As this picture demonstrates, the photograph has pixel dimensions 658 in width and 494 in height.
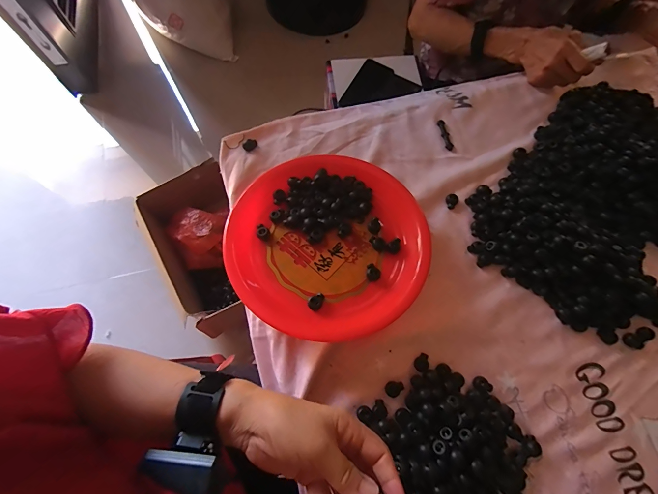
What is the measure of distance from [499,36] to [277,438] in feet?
2.33

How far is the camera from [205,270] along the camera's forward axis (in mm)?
862

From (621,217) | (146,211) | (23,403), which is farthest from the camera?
(146,211)

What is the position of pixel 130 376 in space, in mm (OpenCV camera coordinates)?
(-178, 116, 288)

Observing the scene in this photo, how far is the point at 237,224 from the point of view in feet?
1.39

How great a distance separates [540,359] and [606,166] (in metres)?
0.29

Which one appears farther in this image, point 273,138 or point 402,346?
point 273,138

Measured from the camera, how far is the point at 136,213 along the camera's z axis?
0.81 metres

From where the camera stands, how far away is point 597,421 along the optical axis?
392 mm

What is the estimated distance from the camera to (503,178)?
1.609ft

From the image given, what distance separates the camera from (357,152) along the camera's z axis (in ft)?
1.65

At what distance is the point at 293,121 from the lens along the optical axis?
0.50 meters

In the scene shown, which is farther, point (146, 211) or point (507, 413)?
point (146, 211)

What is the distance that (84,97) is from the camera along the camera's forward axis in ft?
3.52

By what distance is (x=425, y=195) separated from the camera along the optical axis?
1.571 ft

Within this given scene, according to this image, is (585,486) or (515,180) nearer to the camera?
(585,486)

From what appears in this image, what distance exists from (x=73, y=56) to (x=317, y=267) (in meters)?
1.20

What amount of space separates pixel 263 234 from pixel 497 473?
1.282 ft

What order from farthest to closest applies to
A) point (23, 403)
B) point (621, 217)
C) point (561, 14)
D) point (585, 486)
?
point (561, 14) > point (621, 217) > point (585, 486) > point (23, 403)

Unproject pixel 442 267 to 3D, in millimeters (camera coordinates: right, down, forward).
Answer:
(159, 29, 448)

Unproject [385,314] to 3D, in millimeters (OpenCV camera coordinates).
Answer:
(67, 80, 380)

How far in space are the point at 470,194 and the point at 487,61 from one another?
1.282ft

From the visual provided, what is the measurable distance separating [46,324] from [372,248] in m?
0.34
